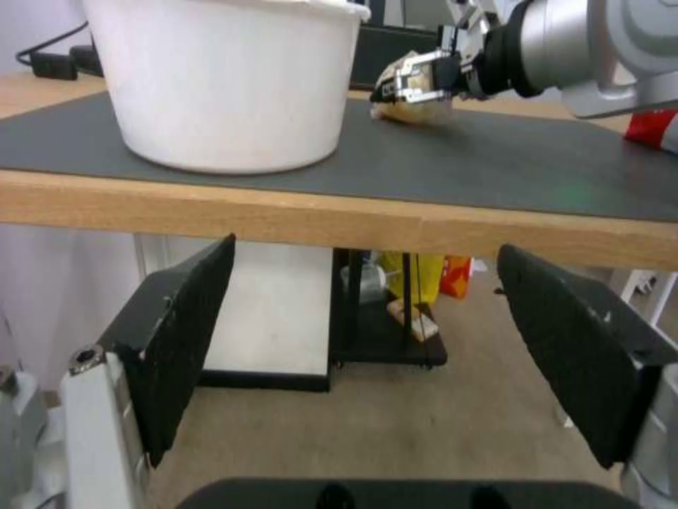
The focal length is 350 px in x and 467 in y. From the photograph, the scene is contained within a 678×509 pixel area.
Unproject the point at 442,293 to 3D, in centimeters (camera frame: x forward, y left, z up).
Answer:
(174.2, -53.2, -14.1)

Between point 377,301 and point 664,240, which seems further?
point 377,301

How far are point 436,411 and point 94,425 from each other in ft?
4.083

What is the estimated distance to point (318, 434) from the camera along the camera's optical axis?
108.2 cm

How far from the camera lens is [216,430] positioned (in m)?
1.062

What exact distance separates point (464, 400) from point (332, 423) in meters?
0.489

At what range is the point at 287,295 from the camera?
3.582 feet

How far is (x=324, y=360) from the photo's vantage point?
3.867 ft

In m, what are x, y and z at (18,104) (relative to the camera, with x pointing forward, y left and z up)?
(0.380, 0.358, 0.128)

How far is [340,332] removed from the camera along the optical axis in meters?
1.311

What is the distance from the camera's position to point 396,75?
0.424 metres

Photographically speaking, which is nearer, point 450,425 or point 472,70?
point 472,70

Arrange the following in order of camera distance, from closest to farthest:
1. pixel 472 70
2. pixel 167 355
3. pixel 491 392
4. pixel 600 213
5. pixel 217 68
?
pixel 167 355 → pixel 217 68 → pixel 600 213 → pixel 472 70 → pixel 491 392

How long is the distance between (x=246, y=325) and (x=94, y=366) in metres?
1.083

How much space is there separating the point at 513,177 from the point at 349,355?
982 mm

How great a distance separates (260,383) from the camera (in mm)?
1176

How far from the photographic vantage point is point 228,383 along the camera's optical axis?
3.845 feet

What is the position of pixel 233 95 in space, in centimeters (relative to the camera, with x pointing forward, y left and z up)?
(23.6, 7.2, 8.4)

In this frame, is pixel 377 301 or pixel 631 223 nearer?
pixel 631 223

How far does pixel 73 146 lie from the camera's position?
29.1cm

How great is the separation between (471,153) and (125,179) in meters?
0.334

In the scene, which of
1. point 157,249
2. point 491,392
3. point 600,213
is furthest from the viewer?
point 491,392

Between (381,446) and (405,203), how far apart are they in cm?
94.7
